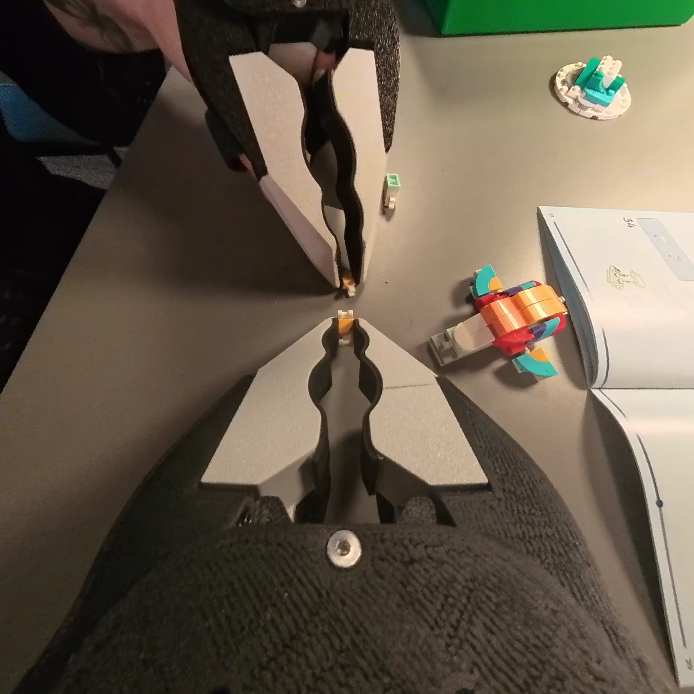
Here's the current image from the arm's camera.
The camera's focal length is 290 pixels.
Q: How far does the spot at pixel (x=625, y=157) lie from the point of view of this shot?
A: 22.4cm from the camera.
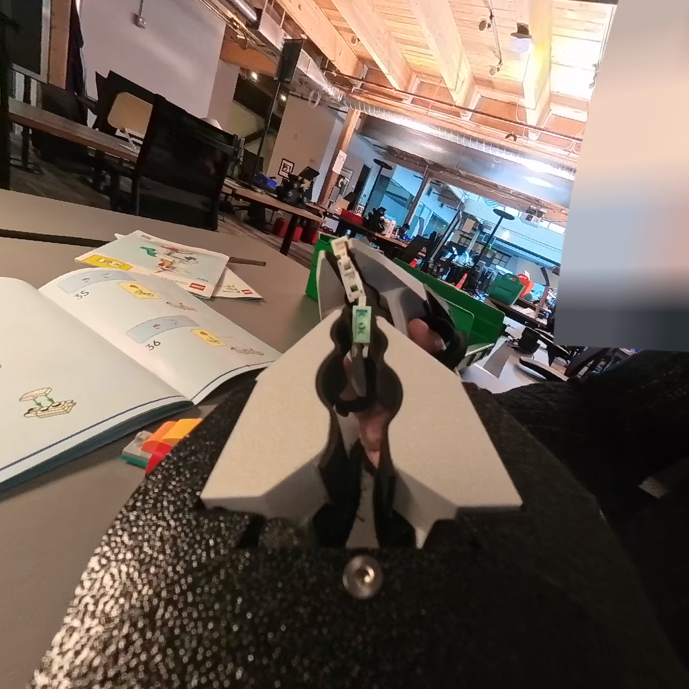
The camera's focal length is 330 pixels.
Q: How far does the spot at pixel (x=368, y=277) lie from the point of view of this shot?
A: 15.8cm from the camera.
